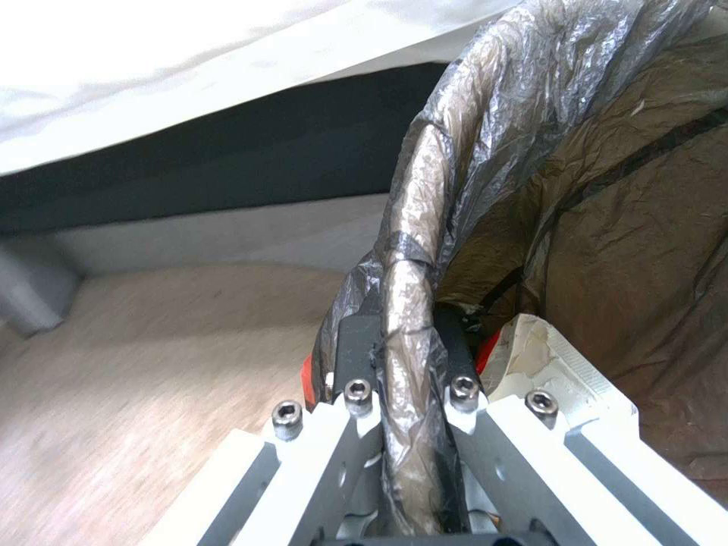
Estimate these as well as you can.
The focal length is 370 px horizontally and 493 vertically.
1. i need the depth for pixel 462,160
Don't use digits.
One hundred thirty-one millimetres.
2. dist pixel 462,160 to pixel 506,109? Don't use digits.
Twenty-four millimetres.
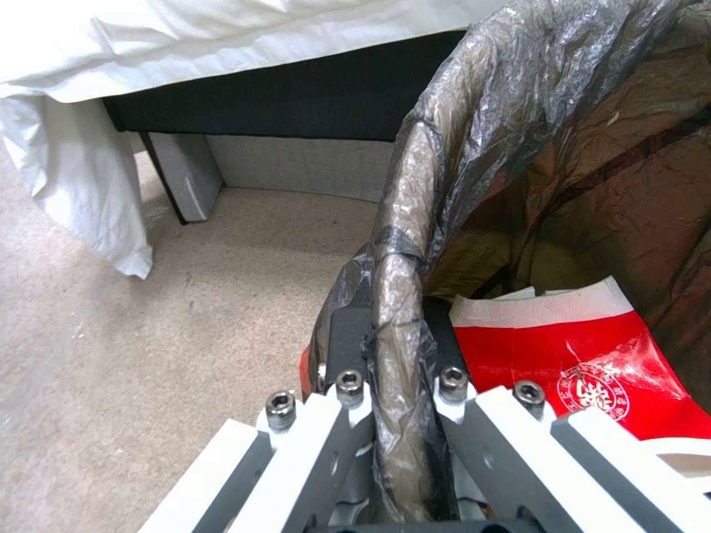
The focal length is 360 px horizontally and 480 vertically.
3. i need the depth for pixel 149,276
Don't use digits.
Six hundred seventy-four millimetres.
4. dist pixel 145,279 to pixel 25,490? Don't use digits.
Two hundred eighty-six millimetres.
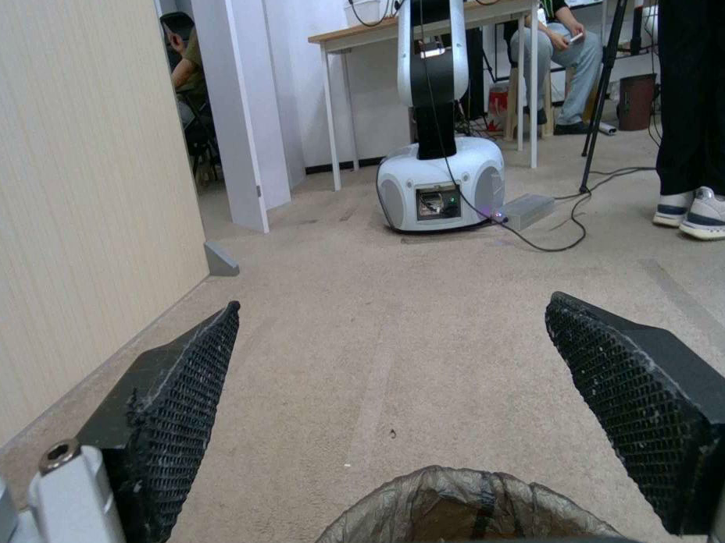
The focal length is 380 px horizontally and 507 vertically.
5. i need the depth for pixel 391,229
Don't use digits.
One thousand five hundred ninety millimetres.
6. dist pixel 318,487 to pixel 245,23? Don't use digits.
One thousand eight hundred eighty-nine millimetres.
